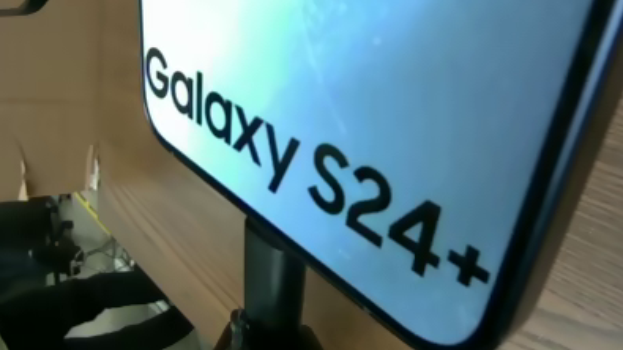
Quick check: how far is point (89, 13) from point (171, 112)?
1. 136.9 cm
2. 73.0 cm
2
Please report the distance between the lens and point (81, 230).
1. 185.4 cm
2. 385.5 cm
2
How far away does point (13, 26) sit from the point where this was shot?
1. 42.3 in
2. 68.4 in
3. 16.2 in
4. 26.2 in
4
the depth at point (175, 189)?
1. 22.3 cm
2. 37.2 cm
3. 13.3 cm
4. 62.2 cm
4
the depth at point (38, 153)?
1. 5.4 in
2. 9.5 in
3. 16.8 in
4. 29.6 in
4
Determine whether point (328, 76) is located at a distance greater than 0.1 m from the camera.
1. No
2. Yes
1
